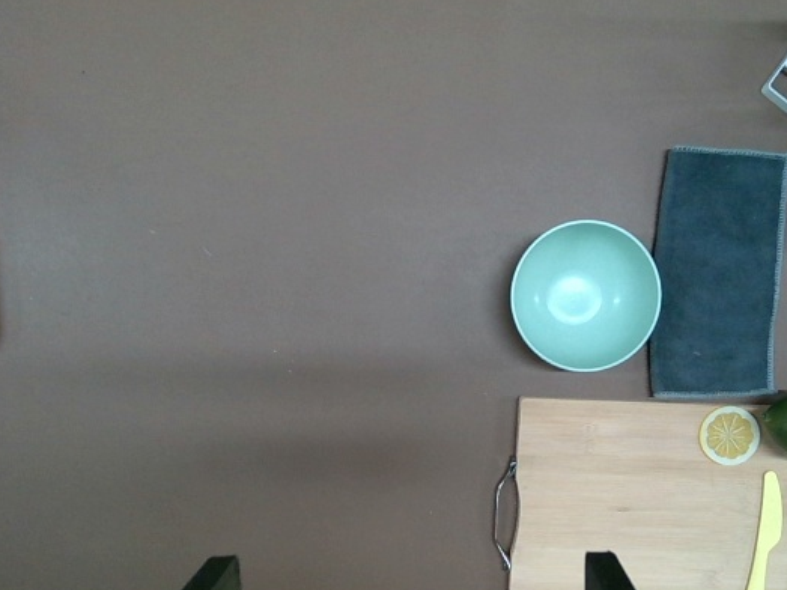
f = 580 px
Query: In which direction, left or right, would the wooden cutting board at pixel (616, 476) travel across the frame if it were brought toward the middle?
Result: Left.
Query: To push the lemon slice at pixel (729, 437) aside, should the gripper travel along the right or left part of the frame?
Result: Right.
Query: Say someone nudges the wooden cutting board at pixel (616, 476) straight away from the middle of the picture. Would it slide left or right?
Result: Right.
